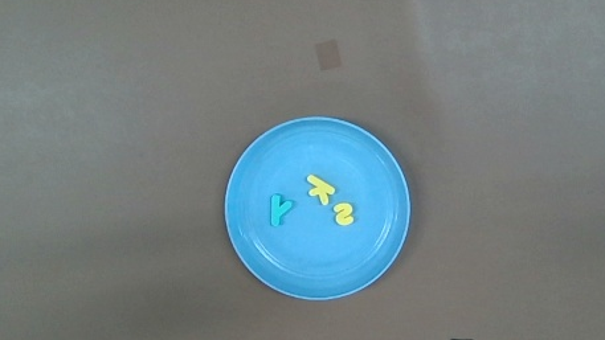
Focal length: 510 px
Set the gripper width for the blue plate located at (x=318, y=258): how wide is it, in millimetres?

200

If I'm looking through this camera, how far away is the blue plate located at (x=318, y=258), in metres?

0.570

